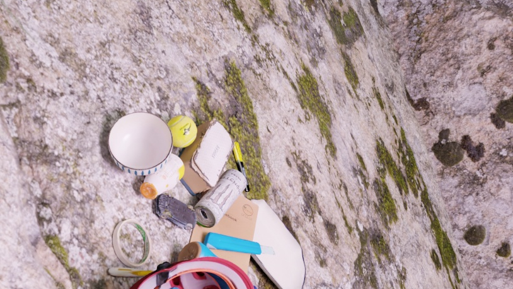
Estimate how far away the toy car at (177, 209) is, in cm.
113.1
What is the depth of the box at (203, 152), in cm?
123.2
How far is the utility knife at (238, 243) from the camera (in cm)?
121.5
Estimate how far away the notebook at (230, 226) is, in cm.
123.1
